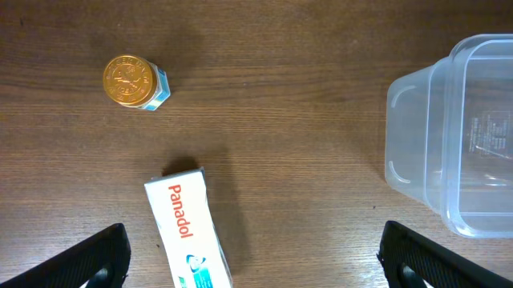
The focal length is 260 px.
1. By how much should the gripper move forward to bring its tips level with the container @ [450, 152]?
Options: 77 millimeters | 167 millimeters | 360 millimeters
77 millimeters
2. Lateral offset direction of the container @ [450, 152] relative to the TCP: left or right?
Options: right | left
right
